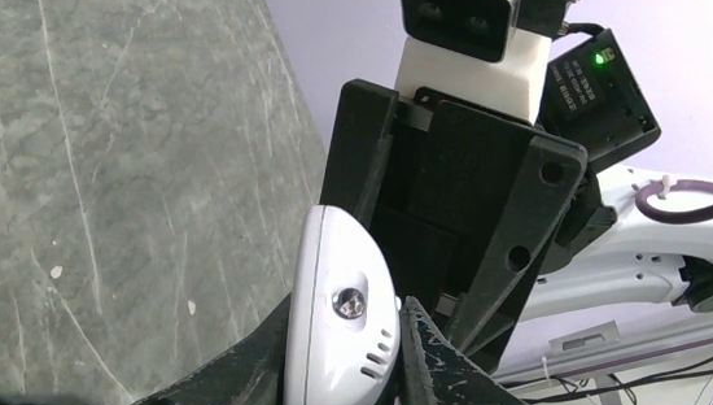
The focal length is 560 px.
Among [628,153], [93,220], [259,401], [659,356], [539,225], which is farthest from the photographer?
[659,356]

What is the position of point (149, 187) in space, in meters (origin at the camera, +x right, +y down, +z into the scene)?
(-0.136, -0.009, 0.376)

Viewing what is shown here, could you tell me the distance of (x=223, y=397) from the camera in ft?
0.262

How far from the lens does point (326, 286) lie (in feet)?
0.327

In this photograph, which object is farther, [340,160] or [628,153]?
[628,153]

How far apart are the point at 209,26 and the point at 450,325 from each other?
0.447m

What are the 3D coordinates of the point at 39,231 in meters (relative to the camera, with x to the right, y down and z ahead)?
(-0.155, 0.015, 0.280)

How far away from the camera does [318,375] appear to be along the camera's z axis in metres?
0.092

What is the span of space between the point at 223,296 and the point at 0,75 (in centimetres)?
19.7

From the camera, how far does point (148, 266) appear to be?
13.65 inches

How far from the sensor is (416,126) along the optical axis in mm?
225

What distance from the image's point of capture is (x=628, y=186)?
375mm

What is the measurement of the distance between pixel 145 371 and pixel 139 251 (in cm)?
7.4

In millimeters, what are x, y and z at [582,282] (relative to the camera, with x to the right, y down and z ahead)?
(201, 71, 485)

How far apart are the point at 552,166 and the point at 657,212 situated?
0.210 m

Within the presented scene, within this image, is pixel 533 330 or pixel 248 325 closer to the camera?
pixel 248 325

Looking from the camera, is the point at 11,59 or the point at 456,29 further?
the point at 11,59

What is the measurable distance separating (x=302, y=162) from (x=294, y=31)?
0.692 ft

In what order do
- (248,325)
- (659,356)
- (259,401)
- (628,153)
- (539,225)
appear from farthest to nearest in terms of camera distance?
(659,356) → (248,325) → (628,153) → (539,225) → (259,401)

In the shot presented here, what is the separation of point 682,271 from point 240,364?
0.484 meters

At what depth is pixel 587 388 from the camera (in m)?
0.799

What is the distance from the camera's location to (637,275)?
479 mm

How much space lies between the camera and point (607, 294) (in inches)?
18.94
